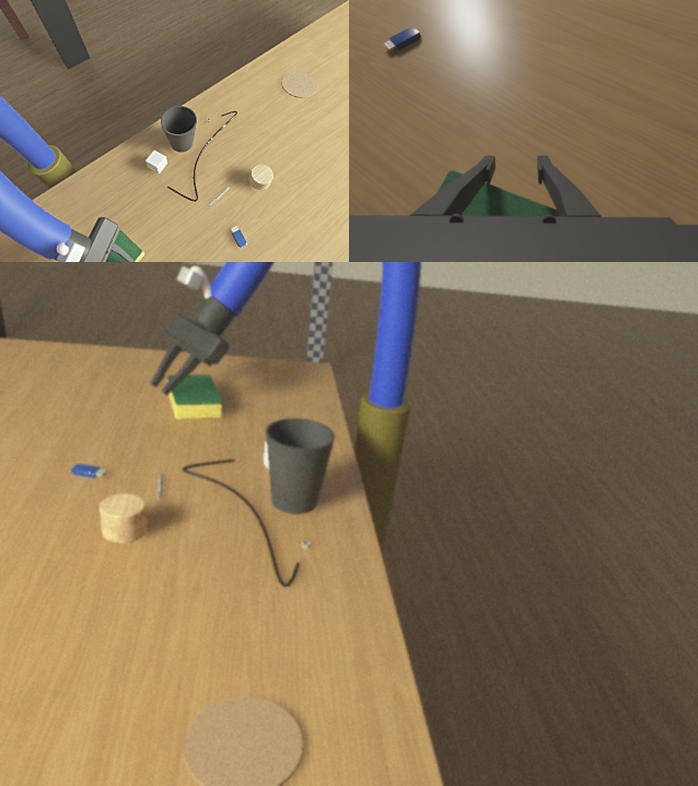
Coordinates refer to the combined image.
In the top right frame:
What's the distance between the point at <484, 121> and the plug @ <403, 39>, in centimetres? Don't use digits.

sixteen centimetres

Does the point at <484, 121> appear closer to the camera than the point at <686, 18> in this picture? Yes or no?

yes

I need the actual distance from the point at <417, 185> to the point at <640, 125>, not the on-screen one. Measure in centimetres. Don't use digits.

twenty-one centimetres

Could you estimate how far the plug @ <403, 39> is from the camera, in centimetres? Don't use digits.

twenty-seven centimetres

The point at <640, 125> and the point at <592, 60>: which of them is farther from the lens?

the point at <592, 60>

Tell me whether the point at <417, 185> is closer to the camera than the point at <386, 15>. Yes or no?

yes

